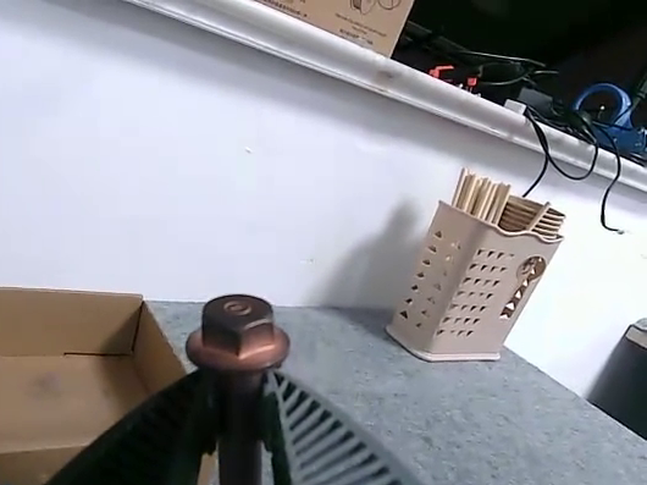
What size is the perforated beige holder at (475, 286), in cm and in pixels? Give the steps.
True span ≈ 15.3 cm
Opposite edges: (442, 359), (497, 228)
Span in pixels = sqrt((497 - 442)^2 + (359 - 228)^2) = 142 px
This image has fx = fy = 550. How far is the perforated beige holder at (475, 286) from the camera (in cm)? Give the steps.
Distance = focal length * true span / span in pixels = 550 * 15.3 / 142 = 59.3 cm
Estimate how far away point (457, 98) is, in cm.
54.0
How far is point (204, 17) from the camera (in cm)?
40.7
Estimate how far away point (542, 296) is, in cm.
82.4
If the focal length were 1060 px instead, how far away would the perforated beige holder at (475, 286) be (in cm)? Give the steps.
Distance = focal length * true span / span in pixels = 1060 * 15.3 / 142 = 114.2 cm
